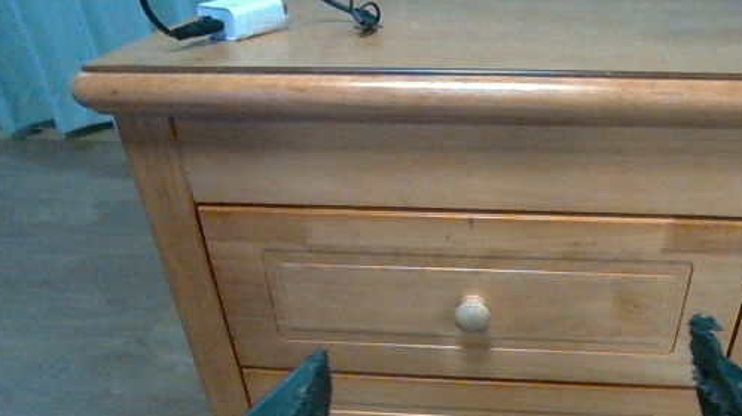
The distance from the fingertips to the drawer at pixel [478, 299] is 0.32 m.
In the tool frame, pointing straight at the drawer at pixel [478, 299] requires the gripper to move down.
